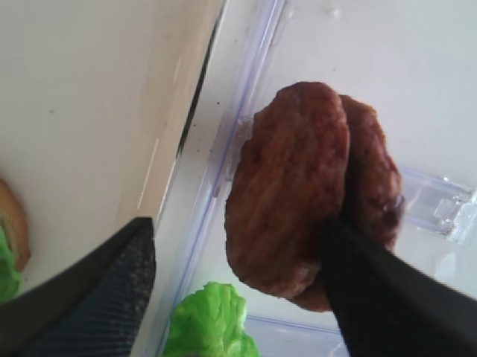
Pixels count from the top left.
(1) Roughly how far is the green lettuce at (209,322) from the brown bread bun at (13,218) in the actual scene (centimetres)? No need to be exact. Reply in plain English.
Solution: Measured point to point, the green lettuce at (209,322) and the brown bread bun at (13,218) are 12 centimetres apart.
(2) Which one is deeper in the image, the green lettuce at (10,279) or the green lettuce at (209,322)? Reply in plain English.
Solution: Looking at the green lettuce at (209,322) and the green lettuce at (10,279), the one further back is the green lettuce at (209,322).
